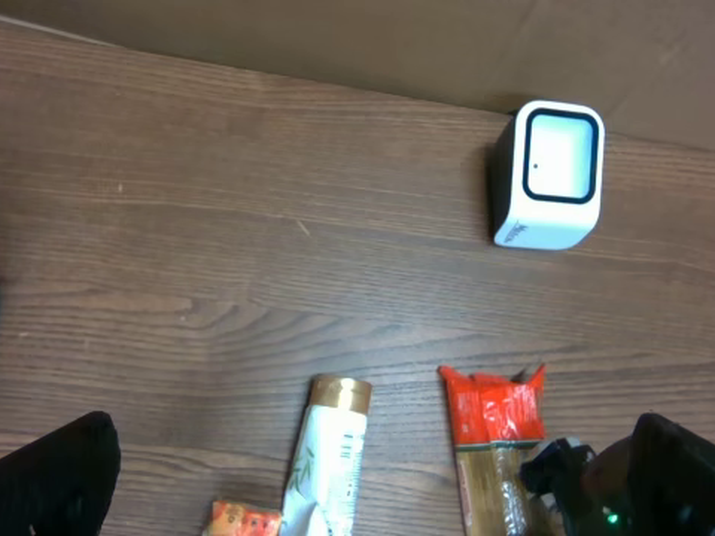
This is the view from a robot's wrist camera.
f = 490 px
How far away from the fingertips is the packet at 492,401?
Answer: 0.367 meters
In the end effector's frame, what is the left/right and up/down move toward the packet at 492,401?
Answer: 0.111 meters right / 0.225 meters down
